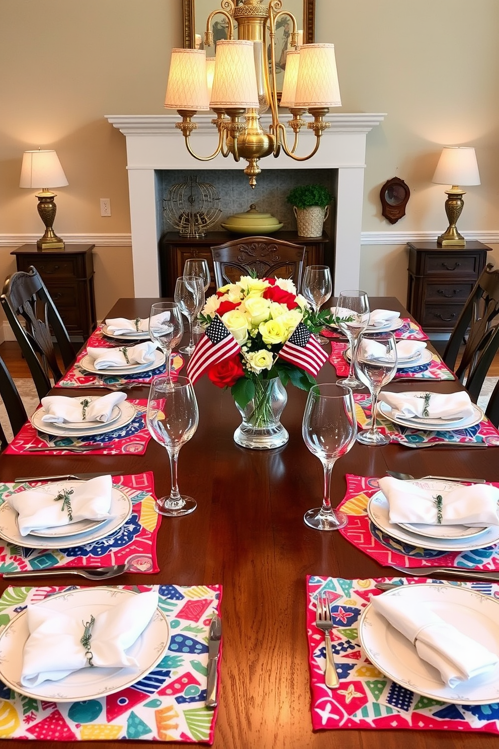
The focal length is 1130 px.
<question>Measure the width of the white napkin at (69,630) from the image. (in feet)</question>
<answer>0.4 feet</answer>
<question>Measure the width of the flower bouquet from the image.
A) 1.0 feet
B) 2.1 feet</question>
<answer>A)</answer>
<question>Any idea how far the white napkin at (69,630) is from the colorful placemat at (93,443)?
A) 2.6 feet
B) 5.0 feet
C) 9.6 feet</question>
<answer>A)</answer>
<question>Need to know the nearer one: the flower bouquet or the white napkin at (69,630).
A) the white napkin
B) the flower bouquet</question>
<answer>A)</answer>
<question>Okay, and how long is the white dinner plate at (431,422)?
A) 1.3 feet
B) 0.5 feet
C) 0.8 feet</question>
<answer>C)</answer>
